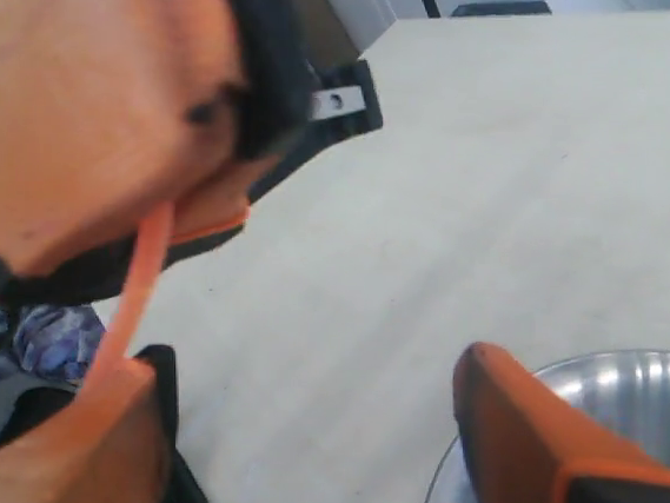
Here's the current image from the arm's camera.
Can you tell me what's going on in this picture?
A close-up camera view shows blurry orange and black gripper parts over a pale surface, with a shiny round metal object at the lower right and some patterned fabric at the left.
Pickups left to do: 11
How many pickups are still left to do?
11 pickups
Distance of the plate @ (634, 382) from camera < 0.3 metres? (yes/no)
no
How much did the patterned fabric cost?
I can't tell its price from the photo.
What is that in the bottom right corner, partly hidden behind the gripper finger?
It's a round, shiny metal dish, like a plate or bowl.
